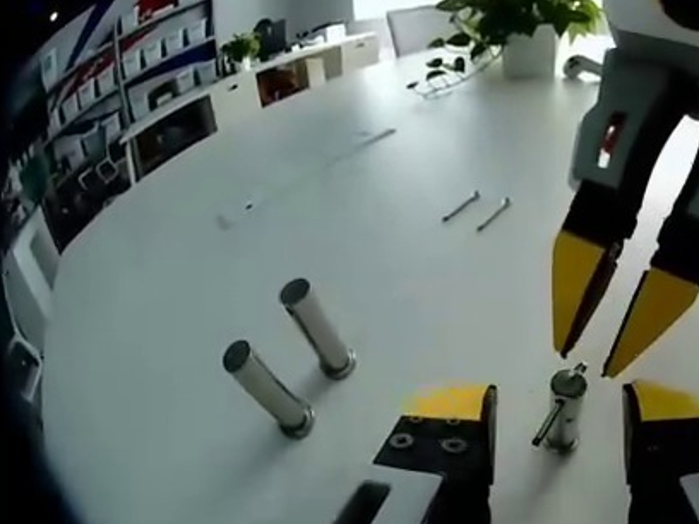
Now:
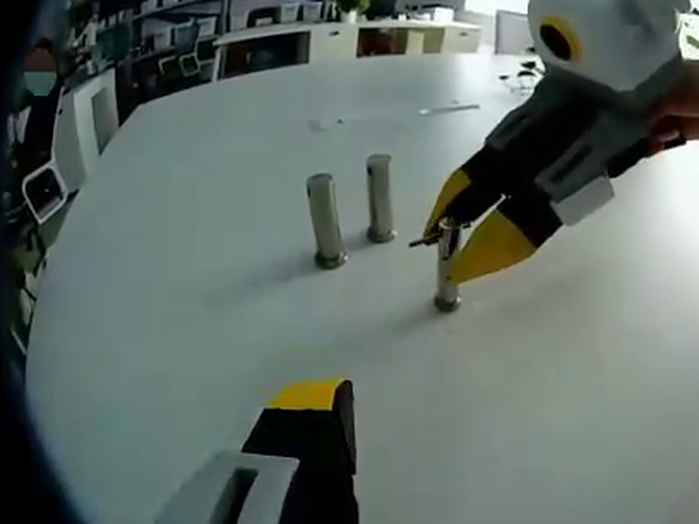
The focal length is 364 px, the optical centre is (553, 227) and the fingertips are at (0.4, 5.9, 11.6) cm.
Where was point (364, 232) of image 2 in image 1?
[317, 369]
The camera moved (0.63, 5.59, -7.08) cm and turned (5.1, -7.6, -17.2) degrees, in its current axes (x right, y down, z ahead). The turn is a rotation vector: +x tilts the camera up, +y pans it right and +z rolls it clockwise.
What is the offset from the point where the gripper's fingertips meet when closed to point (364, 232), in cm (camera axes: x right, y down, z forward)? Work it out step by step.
Same point in image 1: (317, 369)
Lens distortion: too large to triangulate
Estimated depth ≈ 26.6 cm
Right of the camera ≈ -15.3 cm
Down from the camera ≈ 0.4 cm
Offset = (right, down, depth) − fingertips = (-15.3, 0.4, 26.6) − (0.4, 5.9, 11.6) = (-15.7, -5.5, 15.0) cm
Would the fingertips close on that exact spot? no
